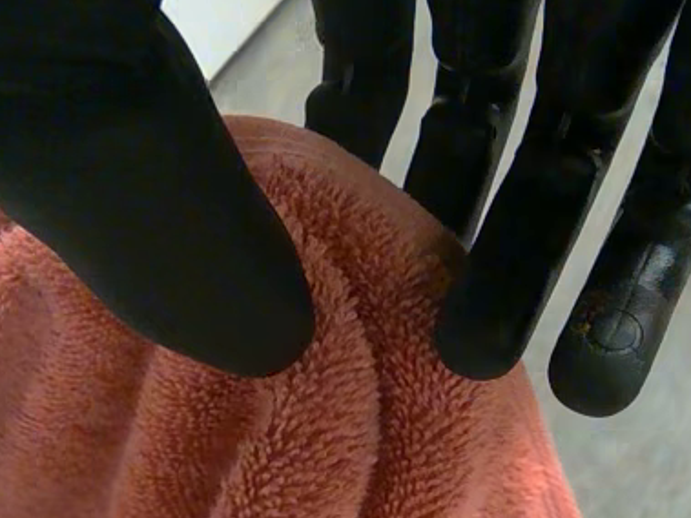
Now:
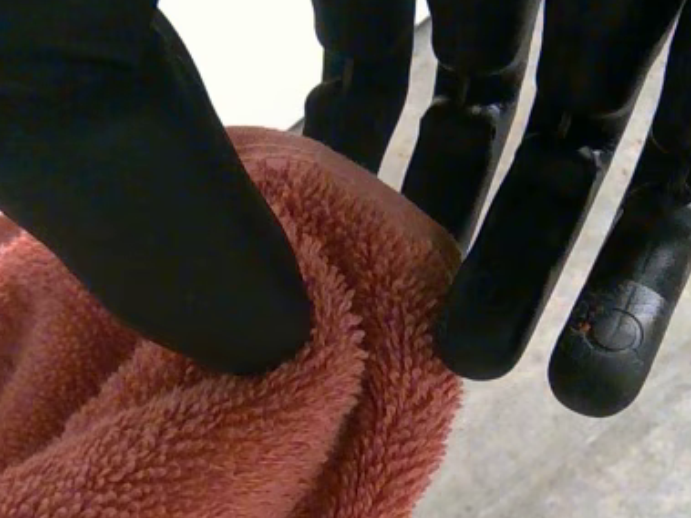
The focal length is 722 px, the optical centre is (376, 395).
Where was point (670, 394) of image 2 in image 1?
out of view
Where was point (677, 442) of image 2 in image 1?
out of view
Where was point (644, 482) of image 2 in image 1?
out of view
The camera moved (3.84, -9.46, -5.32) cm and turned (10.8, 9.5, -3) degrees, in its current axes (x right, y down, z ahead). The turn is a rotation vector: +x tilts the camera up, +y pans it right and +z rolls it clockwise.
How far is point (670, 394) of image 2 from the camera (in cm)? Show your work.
Match in image 1: out of view, so can't triangulate
Depth by eye: about 72.1 cm
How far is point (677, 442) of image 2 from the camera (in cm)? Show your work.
Match in image 1: out of view, so can't triangulate
Depth by eye: about 70.5 cm
